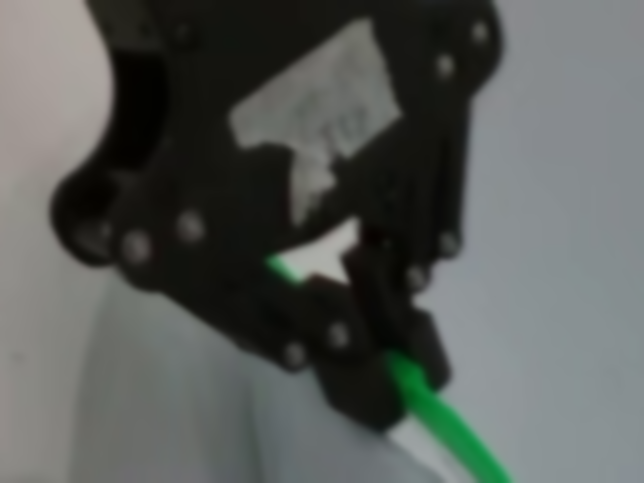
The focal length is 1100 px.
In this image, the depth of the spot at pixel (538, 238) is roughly 48 centimeters.
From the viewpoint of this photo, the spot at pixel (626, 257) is 45 centimeters away.
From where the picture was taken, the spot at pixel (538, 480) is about 47 centimeters away.
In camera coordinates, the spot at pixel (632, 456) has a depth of 44 centimeters.
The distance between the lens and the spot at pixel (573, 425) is 46 centimeters.
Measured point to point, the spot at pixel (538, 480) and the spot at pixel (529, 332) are 6 centimeters apart.
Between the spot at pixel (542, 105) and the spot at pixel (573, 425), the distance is 14 centimeters.
